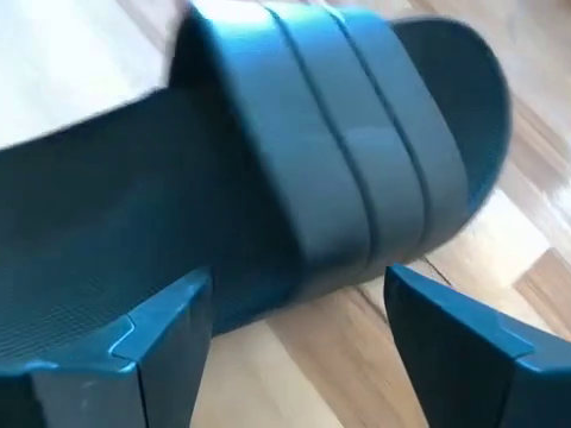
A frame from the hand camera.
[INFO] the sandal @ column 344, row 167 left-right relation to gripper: right
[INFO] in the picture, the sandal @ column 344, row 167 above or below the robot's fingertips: above
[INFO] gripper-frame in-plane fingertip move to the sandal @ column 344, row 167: 0.010 meters right, then 0.031 meters up
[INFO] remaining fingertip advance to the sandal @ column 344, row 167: 0.008 meters
